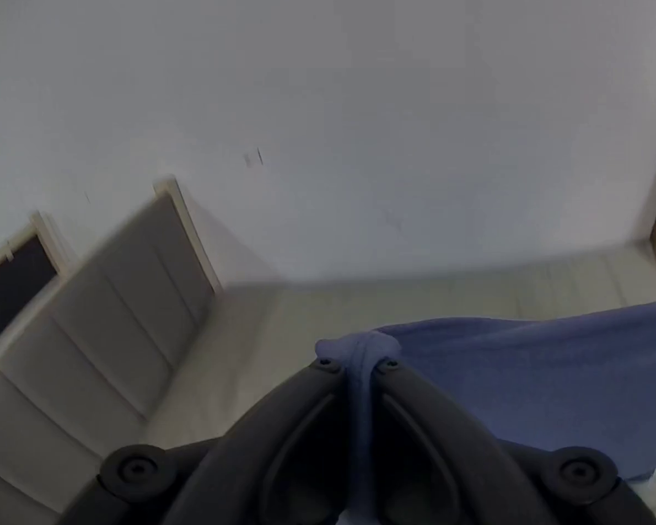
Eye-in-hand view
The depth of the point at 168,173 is 82.6 cm.
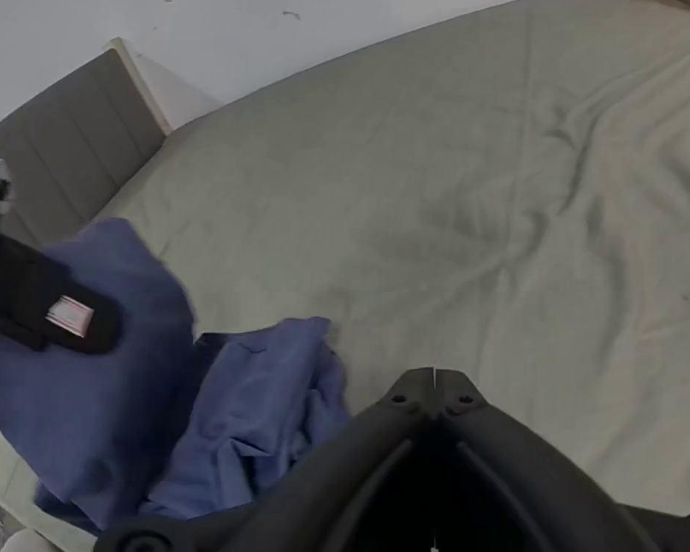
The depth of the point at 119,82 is 114.5 cm.
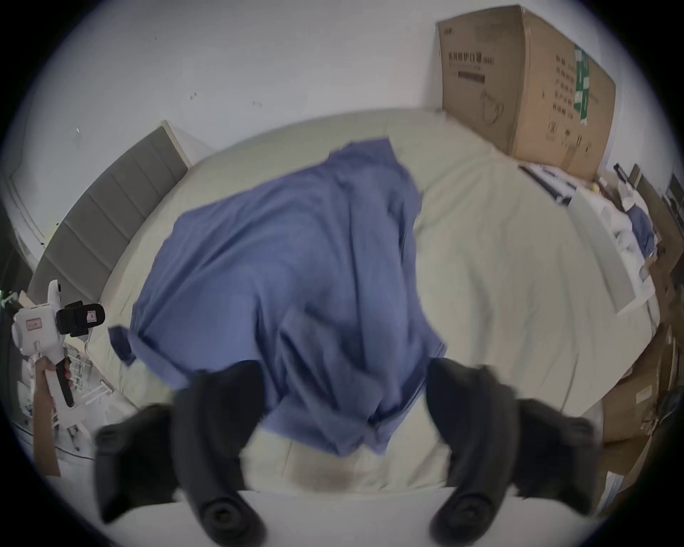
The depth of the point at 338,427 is 15.5 cm.
